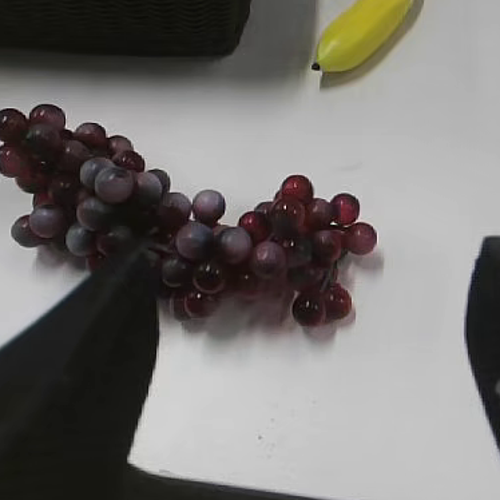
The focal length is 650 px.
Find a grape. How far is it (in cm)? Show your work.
Location: (115, 182)
Edge pixels: (95, 185), (134, 185)
Size in pixels = 134 - 95 = 39 px
Physical size ≈ 1.9 cm
Distance from the camera = focal length × physical size / size in pixels = 650 × 1.9 / 39 = 31.7 cm
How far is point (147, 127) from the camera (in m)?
0.441
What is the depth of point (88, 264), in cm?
36.3
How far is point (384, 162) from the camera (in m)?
0.420
